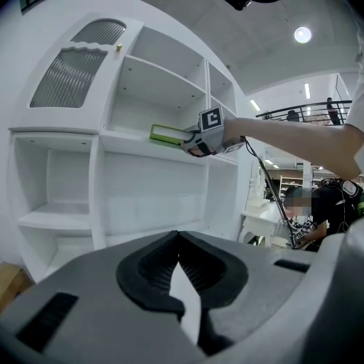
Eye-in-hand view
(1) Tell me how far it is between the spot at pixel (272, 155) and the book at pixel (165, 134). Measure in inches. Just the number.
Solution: 217.4
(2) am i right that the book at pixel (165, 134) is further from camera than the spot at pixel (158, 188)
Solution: Nope.
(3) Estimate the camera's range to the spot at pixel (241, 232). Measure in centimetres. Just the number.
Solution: 133.4
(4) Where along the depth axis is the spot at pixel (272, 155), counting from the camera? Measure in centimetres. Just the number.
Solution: 389.6
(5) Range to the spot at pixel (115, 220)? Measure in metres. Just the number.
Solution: 0.478
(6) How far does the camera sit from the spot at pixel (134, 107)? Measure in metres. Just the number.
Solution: 0.467
